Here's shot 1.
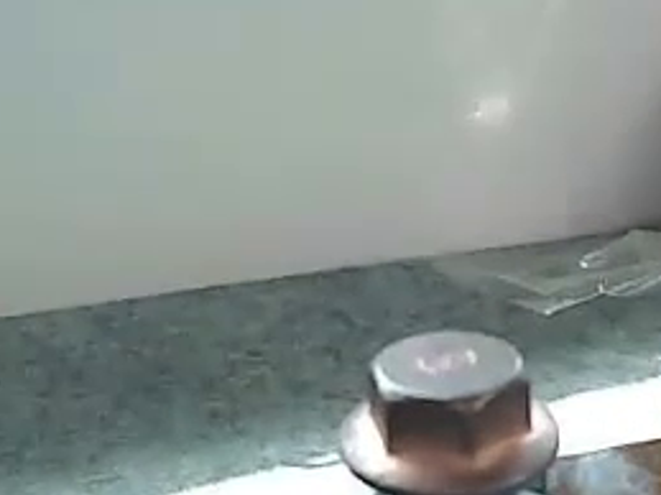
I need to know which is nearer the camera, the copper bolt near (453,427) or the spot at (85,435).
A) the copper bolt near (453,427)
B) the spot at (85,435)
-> A
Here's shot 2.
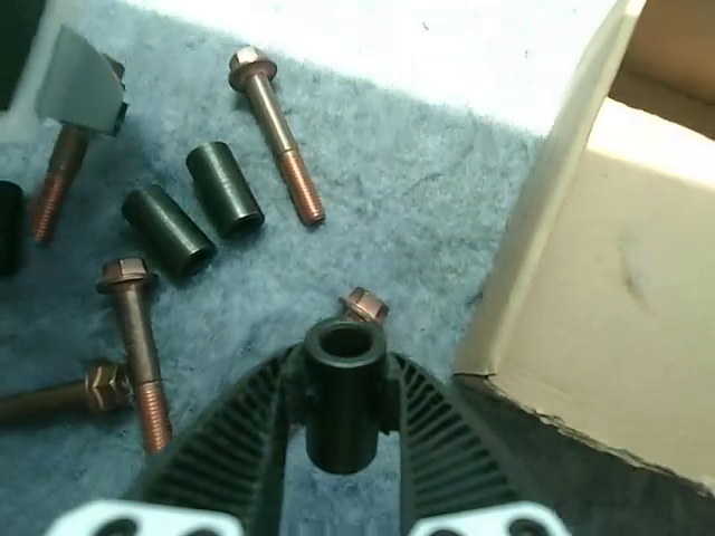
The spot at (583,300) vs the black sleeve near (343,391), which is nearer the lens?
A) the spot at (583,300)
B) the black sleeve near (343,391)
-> B
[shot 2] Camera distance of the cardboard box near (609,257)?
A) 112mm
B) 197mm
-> B
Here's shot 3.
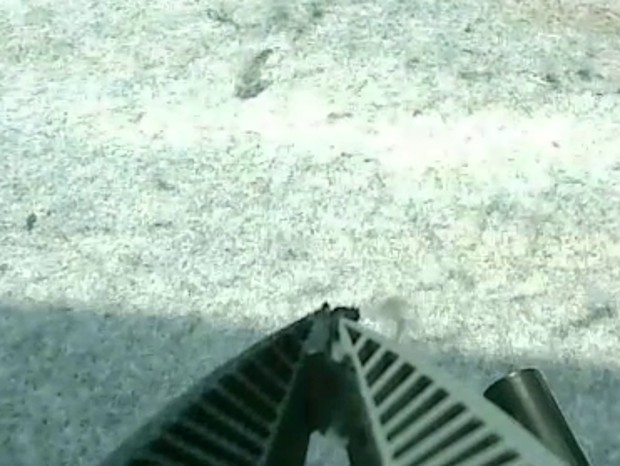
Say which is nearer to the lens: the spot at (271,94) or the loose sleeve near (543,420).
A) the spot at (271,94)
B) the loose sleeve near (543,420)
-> B
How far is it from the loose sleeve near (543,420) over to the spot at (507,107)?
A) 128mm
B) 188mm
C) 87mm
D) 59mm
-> A
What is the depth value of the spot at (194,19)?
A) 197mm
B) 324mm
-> B
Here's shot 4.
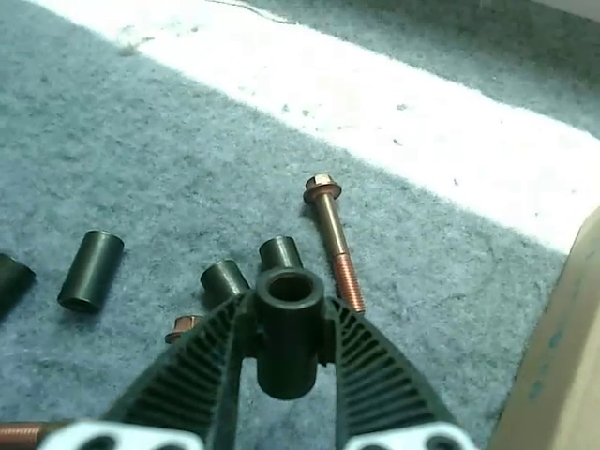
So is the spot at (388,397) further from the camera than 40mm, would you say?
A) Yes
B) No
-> A
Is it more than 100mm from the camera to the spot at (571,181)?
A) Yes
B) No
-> A
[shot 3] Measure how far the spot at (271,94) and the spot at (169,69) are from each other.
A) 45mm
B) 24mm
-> A
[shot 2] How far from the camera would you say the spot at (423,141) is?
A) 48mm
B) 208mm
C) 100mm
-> B
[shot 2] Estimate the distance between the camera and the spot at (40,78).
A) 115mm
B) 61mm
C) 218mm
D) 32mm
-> A
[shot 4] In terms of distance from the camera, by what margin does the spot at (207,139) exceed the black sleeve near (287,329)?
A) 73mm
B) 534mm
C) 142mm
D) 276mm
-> C
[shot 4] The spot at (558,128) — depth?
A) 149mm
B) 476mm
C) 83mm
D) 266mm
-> D
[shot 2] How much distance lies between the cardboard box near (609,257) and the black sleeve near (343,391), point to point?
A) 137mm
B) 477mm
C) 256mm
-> A
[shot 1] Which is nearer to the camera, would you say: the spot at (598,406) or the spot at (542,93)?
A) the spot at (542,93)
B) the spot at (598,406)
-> B
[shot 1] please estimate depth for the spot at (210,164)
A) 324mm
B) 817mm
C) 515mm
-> C
